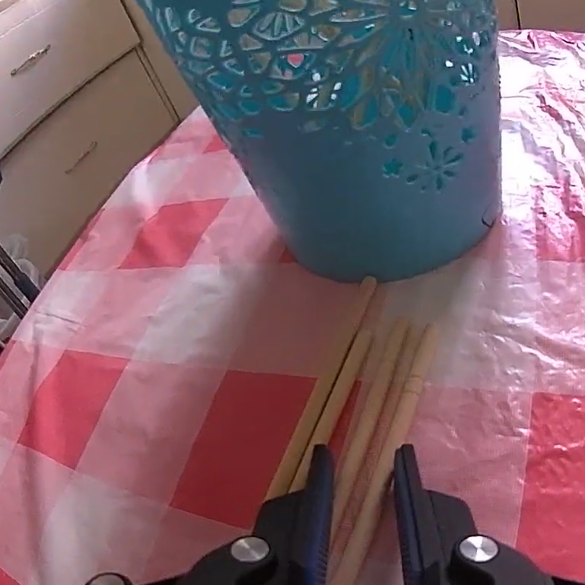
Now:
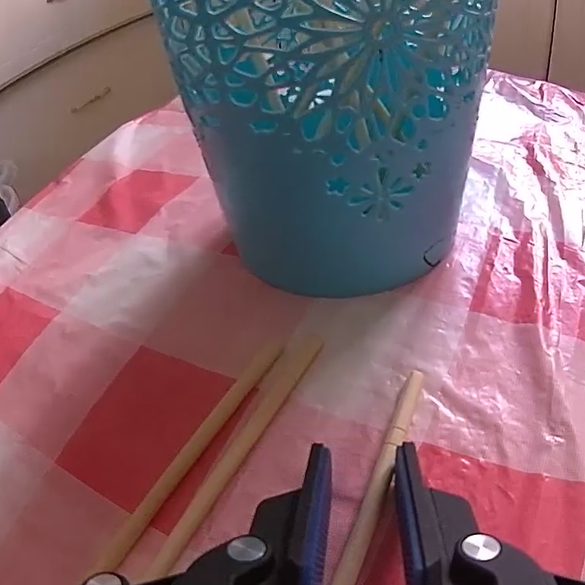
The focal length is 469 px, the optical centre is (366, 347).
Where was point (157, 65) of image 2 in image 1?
[136, 109]
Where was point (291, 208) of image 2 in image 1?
[351, 199]
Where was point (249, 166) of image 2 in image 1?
[302, 167]
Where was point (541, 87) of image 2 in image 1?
[528, 35]
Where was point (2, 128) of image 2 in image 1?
[3, 206]
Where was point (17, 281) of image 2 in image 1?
[74, 342]
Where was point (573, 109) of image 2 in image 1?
[566, 49]
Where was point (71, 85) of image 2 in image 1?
[57, 149]
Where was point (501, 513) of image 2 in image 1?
out of view
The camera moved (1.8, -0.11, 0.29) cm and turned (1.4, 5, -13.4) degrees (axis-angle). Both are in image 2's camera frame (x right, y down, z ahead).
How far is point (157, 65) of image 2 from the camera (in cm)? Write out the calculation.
In image 1: (136, 109)
Lens distortion: too large to triangulate
Depth by eye ≈ 123.7 cm
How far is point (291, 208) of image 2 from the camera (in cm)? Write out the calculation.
In image 1: (351, 199)
Lens distortion: too large to triangulate
Depth by eye ≈ 14.9 cm
